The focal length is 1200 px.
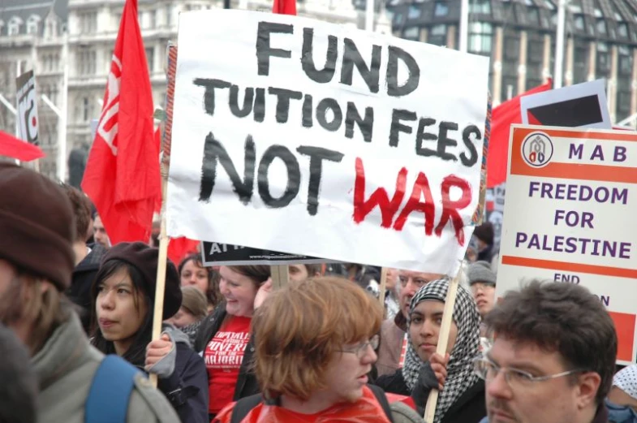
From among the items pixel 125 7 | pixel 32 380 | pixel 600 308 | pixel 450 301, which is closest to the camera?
pixel 32 380

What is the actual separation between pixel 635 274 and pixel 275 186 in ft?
5.03

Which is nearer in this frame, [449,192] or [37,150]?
[449,192]

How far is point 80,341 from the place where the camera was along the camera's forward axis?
92.4 inches

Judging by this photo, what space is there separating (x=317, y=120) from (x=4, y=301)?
2.42m

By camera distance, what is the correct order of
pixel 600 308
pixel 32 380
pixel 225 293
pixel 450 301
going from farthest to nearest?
pixel 225 293 → pixel 450 301 → pixel 600 308 → pixel 32 380

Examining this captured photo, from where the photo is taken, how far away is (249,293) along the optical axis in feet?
17.2

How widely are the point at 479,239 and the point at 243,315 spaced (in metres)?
6.05

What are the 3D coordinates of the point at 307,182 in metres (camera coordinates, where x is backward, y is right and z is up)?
(-4.58, -0.04, 0.11)

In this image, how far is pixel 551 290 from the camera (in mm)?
2936

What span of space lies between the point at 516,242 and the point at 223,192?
4.34 feet

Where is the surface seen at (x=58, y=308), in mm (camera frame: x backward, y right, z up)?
(-2387, -517, -193)

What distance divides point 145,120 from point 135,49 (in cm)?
53

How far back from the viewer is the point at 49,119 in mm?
61938

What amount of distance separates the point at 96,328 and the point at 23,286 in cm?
235

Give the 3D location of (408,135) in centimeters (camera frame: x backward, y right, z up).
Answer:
(-473, 35, 30)

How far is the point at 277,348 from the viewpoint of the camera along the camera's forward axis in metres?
3.15

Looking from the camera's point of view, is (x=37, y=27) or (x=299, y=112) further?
(x=37, y=27)

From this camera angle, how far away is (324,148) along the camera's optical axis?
461cm

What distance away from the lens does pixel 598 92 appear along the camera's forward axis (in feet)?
20.1

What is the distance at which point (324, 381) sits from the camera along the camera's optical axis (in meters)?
3.12

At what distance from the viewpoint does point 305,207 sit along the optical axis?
4.58 m

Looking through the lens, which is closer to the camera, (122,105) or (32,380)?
(32,380)
